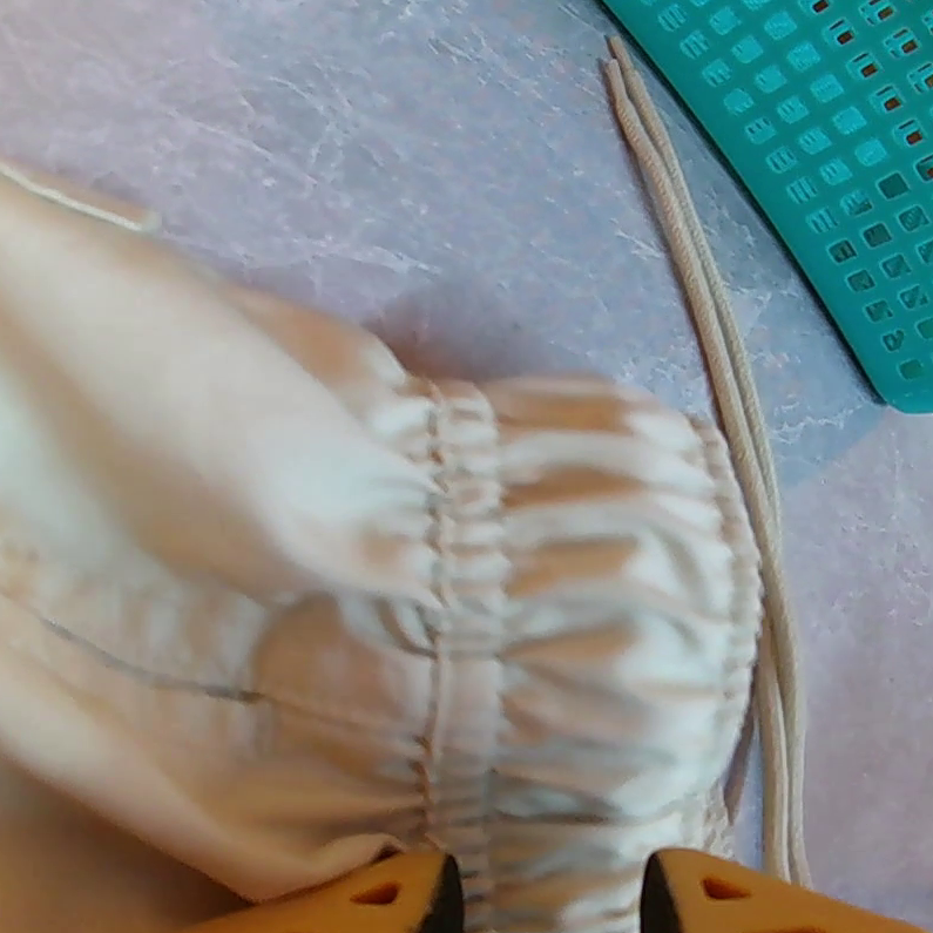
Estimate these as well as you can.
1. Estimate the left/right move needed to align the gripper with the cream drawstring seen at (776, 680). No need to be exact.
Right by 6 cm.
2. Would the gripper still be short of the cream drawstring seen at (776, 680) after advancing 9.3 cm in the direction it points? (yes/no)
No.
